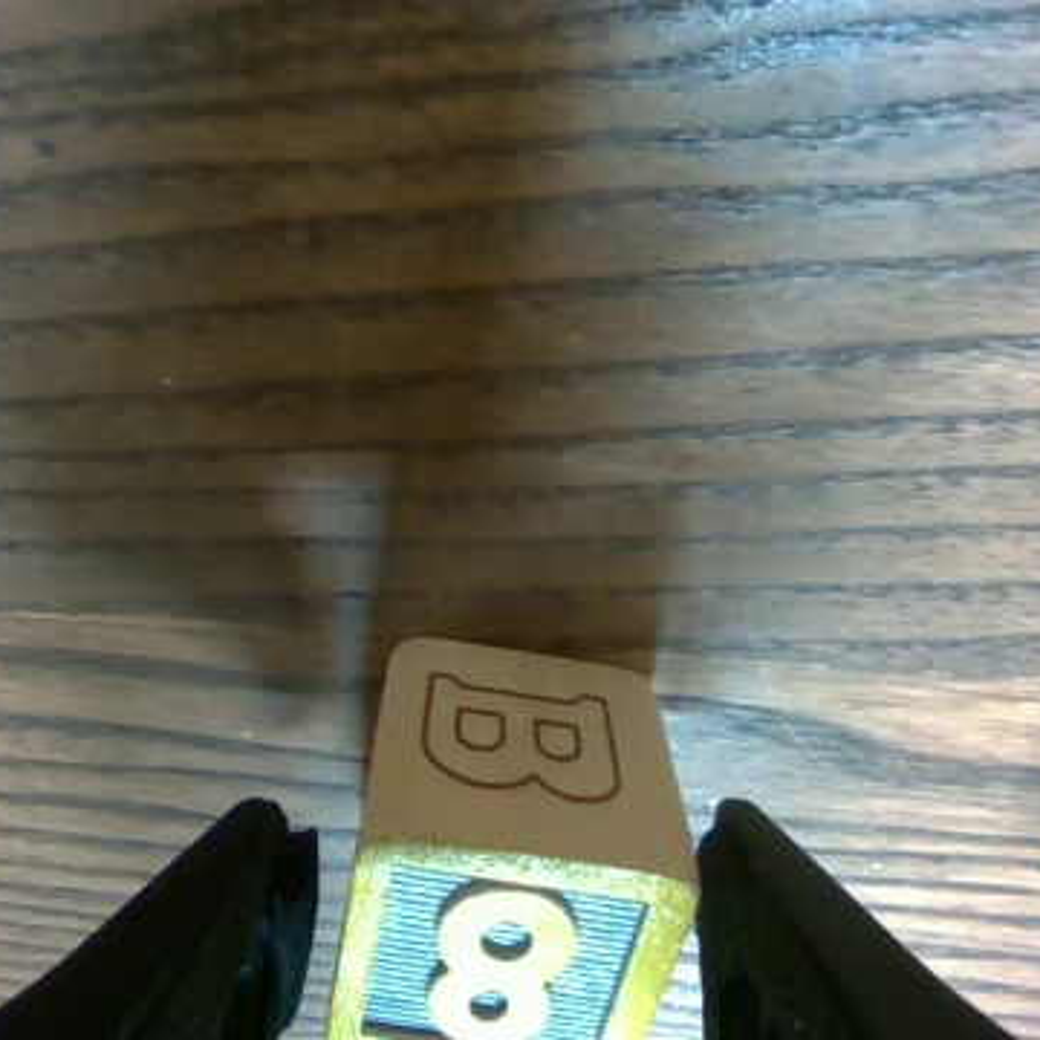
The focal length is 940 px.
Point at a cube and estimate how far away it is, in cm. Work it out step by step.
Position in the image: (524, 853)
Opposite edges: (363, 835), (694, 887)
Size in pixels = √((694 − 363)² + (887 − 835)²) = 335 px
True size ≈ 2.8 cm
Depth = focal length × true size / size in pixels = 940 × 2.8 / 335 = 7.9 cm
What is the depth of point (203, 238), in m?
0.09
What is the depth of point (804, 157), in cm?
8.2
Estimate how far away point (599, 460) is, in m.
0.10
